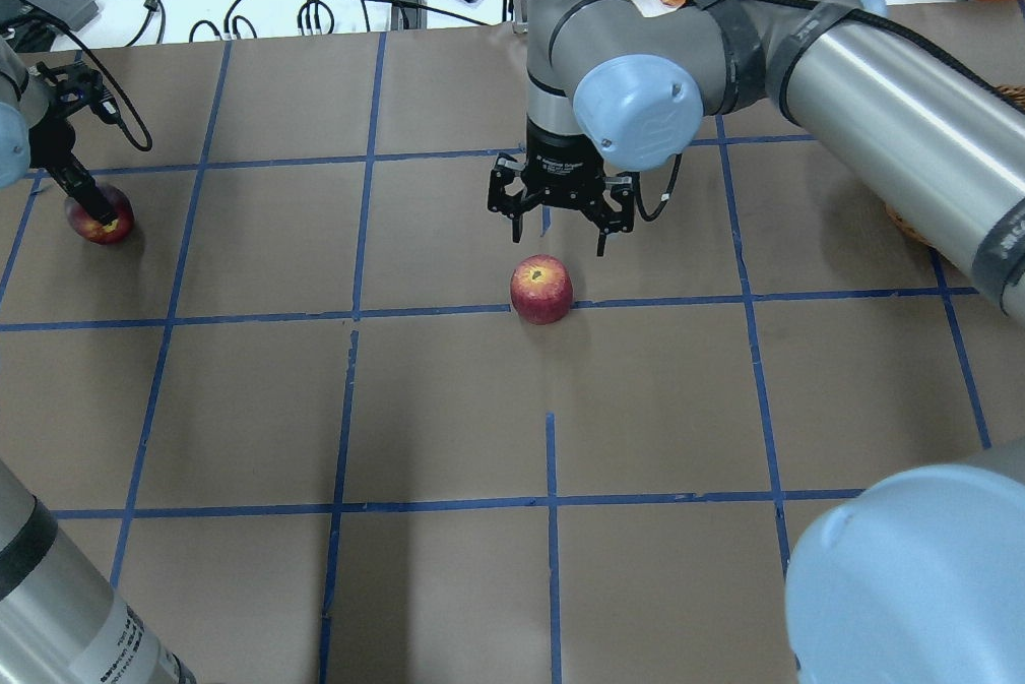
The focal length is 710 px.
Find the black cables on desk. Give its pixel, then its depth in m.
(341, 0), 1.230 m
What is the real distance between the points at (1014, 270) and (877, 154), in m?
0.104
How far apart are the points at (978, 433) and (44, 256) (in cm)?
118.9
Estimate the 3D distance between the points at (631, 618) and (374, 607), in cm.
26.9
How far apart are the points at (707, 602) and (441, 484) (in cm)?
31.1
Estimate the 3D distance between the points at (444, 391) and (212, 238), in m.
0.392
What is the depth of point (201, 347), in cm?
88.7
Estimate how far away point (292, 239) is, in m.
0.947
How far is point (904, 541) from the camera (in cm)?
21.2
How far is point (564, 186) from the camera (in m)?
0.659
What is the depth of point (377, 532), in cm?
78.0
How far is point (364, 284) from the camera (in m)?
0.911
